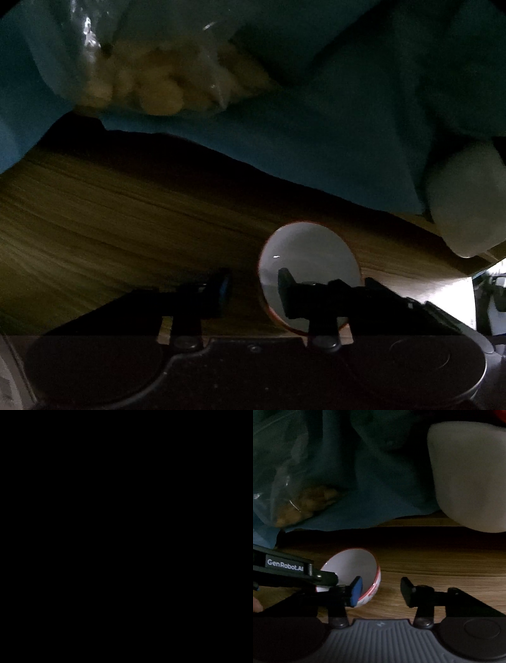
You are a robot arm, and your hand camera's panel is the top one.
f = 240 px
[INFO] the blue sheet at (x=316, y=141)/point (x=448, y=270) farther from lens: Point (x=448, y=270)
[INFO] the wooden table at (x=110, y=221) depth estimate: 6.4 in
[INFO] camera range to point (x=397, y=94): 5.5 in
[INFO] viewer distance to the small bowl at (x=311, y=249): 6.6 in
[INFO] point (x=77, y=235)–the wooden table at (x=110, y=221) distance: 1.3 in
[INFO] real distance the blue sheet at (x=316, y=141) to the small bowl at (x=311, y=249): 3.1 in
